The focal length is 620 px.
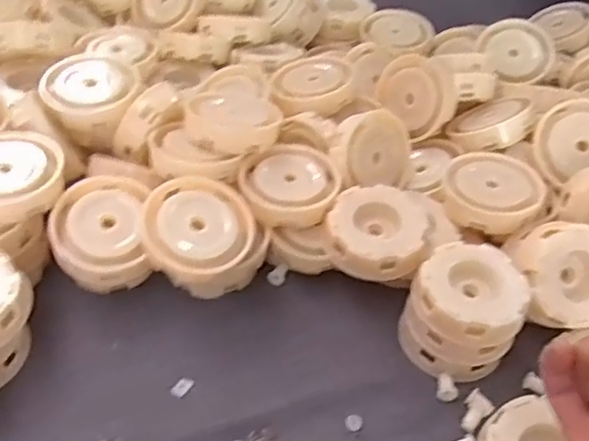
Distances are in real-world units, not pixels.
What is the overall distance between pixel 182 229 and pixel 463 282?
0.176 metres

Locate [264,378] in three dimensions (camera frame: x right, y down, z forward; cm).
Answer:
(-1.8, 9.8, 37.9)

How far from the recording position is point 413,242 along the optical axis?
1.271ft

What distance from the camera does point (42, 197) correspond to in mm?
386

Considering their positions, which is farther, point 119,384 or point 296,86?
point 296,86

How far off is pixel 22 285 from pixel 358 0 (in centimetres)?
43.4

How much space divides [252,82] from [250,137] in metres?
0.080

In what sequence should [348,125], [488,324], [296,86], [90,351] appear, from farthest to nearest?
[296,86], [348,125], [90,351], [488,324]

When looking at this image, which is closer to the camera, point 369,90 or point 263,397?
point 263,397

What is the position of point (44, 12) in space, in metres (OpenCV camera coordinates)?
(-0.213, -0.178, 0.530)

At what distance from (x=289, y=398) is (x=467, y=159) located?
0.208m

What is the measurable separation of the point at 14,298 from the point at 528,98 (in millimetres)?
396

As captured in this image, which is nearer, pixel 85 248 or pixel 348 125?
pixel 85 248

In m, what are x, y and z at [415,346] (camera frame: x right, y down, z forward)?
(0.077, 0.080, 0.391)

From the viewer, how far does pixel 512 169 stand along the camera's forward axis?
0.429 metres

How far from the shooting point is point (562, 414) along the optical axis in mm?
269

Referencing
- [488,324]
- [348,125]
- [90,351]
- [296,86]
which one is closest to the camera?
[488,324]

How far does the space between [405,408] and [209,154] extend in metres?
0.207

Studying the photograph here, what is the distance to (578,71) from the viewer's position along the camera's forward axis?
549 mm

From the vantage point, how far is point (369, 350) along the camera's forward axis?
0.396 m

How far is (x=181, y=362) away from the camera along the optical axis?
1.271ft

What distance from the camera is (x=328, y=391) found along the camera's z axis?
1.230ft

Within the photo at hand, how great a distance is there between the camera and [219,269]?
373mm
